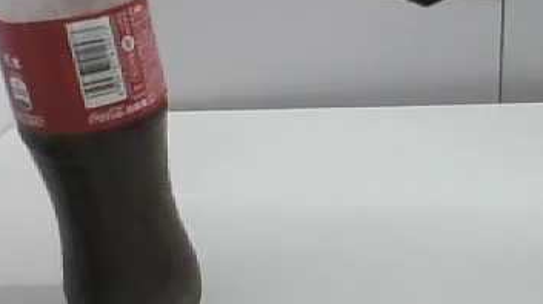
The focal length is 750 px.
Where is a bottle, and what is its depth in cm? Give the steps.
Position in the image: (69, 22)
Edges: (18, 122), (163, 82)
Size in the image = sqrt((163 - 18)^2 + (122 - 82)^2) = 150 px
Real size: about 5.8 cm
Depth = focal length * real size / size in the image = 750 * 5.8 / 150 = 29.0 cm
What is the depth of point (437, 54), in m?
0.601
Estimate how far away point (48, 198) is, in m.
0.492
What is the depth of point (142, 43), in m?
0.299
